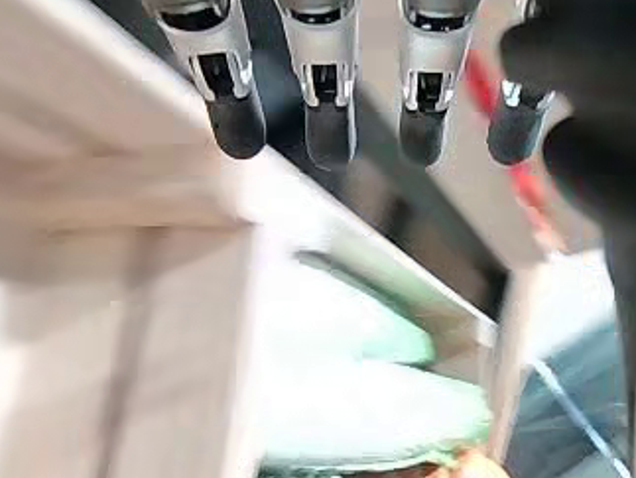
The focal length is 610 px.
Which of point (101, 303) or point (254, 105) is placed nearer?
point (254, 105)

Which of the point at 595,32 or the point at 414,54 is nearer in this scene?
the point at 595,32

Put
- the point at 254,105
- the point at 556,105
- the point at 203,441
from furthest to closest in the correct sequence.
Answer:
the point at 203,441 > the point at 254,105 > the point at 556,105

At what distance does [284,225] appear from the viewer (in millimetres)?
305

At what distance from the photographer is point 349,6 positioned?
0.457 ft

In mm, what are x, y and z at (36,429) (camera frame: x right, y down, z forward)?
(-142, 98, 319)

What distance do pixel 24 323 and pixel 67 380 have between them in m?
0.036

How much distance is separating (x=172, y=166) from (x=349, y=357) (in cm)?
19.9

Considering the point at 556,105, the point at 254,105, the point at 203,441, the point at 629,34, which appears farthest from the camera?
the point at 203,441

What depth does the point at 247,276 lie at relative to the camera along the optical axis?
0.296 meters

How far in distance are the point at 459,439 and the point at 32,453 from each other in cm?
33.3

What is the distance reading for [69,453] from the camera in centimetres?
31.0

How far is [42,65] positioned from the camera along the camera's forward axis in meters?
0.220

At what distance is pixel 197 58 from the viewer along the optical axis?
0.463 feet

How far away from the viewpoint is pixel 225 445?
27.0 centimetres

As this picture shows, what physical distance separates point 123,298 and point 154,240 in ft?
0.122

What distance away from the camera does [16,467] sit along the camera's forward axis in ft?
1.023

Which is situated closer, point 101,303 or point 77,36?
point 77,36

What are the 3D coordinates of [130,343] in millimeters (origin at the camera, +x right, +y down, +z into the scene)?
(-94, 54, 320)

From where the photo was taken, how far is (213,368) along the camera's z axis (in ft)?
0.947

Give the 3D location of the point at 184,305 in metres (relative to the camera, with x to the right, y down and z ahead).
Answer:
(-0.066, 0.034, 0.311)

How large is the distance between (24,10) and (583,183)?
0.181 m

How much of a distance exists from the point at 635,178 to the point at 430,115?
13.0cm
